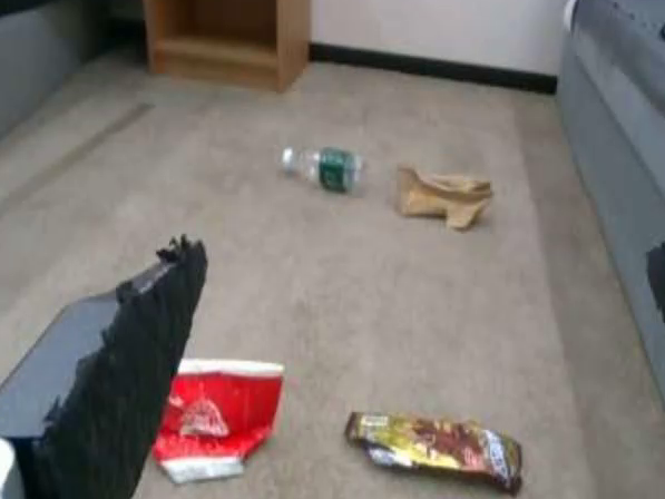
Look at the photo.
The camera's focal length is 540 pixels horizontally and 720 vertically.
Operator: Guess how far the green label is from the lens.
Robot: 1078 mm
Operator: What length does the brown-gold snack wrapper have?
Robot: 200 mm
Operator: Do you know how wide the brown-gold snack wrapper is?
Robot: 54 mm
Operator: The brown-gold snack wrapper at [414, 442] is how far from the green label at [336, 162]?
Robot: 579 mm
